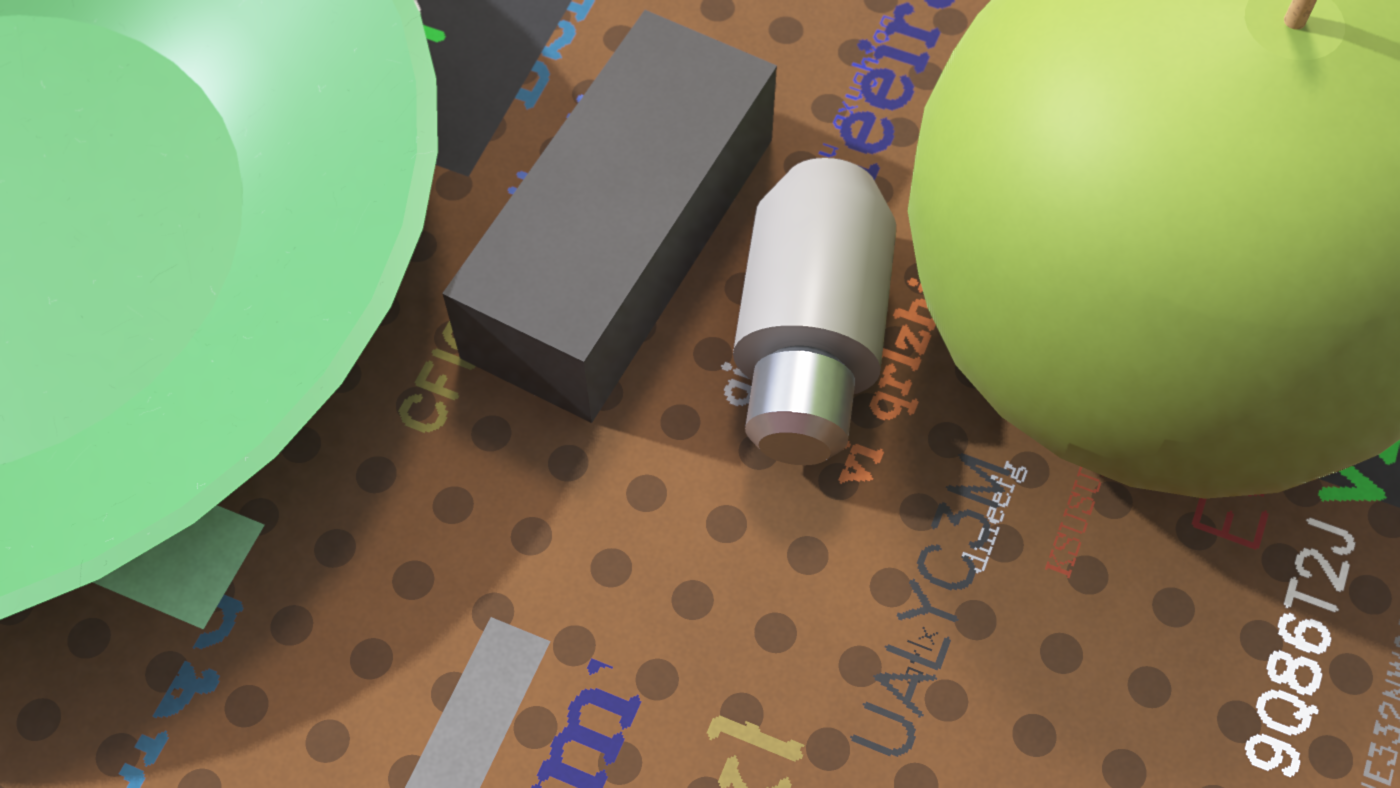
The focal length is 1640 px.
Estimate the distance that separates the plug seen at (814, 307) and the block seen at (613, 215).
approx. 3.4 cm

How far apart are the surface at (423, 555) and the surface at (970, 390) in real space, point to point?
approx. 8.5 cm

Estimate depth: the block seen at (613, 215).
approx. 24.1 cm

